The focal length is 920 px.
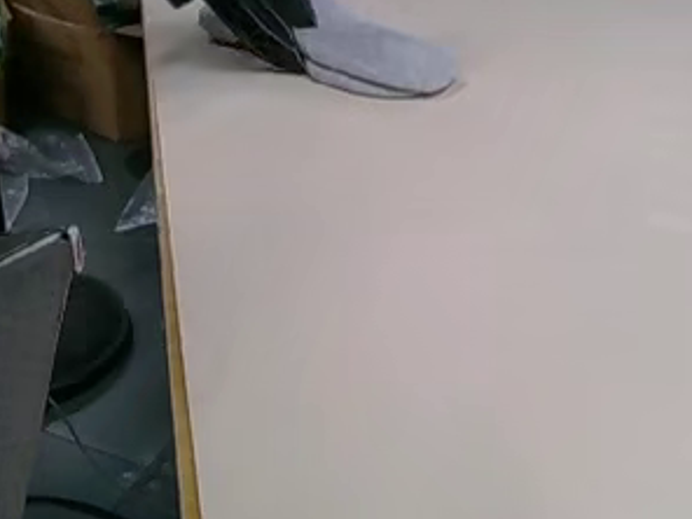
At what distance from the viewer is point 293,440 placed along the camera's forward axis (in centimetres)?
27.1

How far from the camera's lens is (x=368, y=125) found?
1.534ft

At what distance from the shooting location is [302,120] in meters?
0.472

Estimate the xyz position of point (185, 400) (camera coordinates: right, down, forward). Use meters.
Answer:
(-0.049, 0.043, 0.289)

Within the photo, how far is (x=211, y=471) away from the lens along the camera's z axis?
0.853 ft

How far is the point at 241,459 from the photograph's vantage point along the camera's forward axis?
0.265 m

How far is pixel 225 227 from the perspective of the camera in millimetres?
379

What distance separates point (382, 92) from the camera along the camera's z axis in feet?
1.640

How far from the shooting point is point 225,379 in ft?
0.967

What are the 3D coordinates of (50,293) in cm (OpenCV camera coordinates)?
(-3.0, 0.3, 9.6)

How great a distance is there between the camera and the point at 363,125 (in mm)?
468
